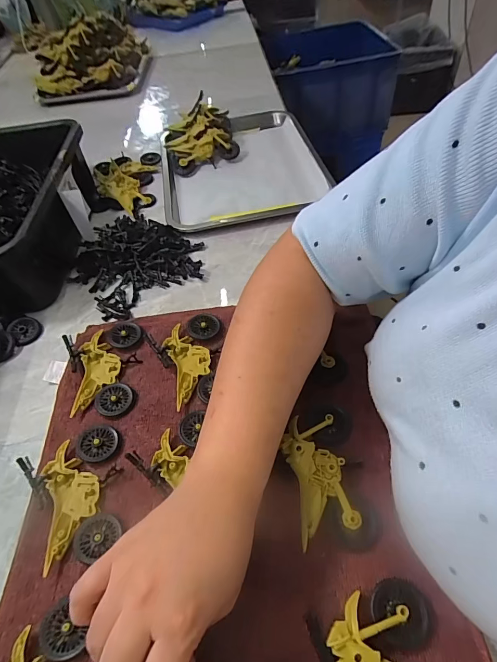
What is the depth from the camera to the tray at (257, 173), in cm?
64.6
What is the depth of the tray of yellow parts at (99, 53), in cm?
97.5
